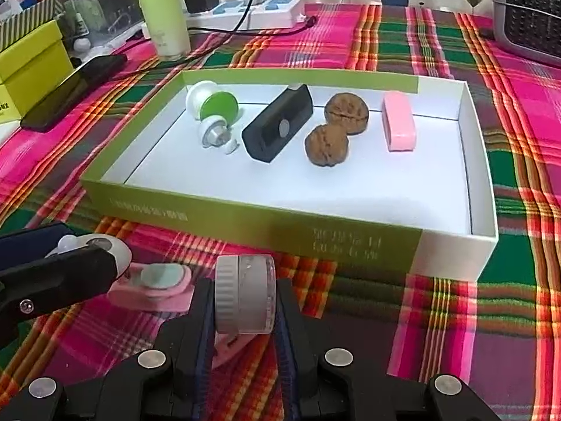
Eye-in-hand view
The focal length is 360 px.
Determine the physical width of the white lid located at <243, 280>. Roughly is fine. About 2 centimeters
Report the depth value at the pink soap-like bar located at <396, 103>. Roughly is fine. About 23 centimeters
